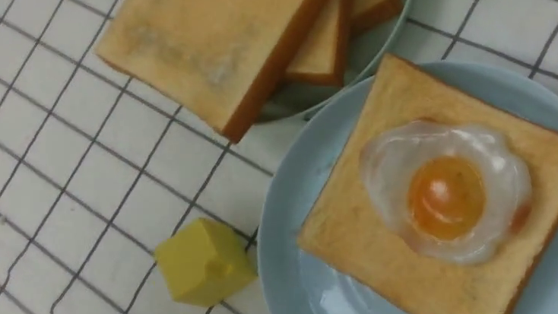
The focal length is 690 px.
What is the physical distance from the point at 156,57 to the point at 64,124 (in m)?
0.129

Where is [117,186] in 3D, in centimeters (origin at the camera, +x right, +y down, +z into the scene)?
(-10.5, 2.0, 46.7)

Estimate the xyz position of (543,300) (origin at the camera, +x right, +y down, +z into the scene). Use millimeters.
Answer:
(126, 69, 316)

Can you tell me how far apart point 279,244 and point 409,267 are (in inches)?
3.16

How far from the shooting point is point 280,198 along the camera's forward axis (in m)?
0.388

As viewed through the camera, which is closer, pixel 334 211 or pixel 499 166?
pixel 499 166

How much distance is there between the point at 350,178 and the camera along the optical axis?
1.182 feet

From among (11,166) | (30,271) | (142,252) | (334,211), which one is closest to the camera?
(334,211)

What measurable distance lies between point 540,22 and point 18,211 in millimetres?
365

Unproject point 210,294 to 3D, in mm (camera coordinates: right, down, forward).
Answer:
(-38, 77, 388)

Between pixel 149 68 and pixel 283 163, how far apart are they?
9.7 cm

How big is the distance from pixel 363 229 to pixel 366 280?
0.026 m

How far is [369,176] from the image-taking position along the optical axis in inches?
13.72

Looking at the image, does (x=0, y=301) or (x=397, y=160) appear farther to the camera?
(x=0, y=301)

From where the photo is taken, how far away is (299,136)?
38.6cm

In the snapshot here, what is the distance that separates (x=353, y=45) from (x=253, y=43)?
0.064 meters

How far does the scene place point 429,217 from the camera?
12.81 inches

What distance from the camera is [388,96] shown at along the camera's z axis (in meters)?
0.355

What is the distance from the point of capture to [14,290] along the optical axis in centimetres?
47.9

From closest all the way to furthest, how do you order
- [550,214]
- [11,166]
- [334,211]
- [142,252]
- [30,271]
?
[550,214]
[334,211]
[142,252]
[30,271]
[11,166]

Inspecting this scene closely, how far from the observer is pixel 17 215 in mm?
500

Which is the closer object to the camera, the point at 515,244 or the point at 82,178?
the point at 515,244

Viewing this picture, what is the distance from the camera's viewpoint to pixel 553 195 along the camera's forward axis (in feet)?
0.998
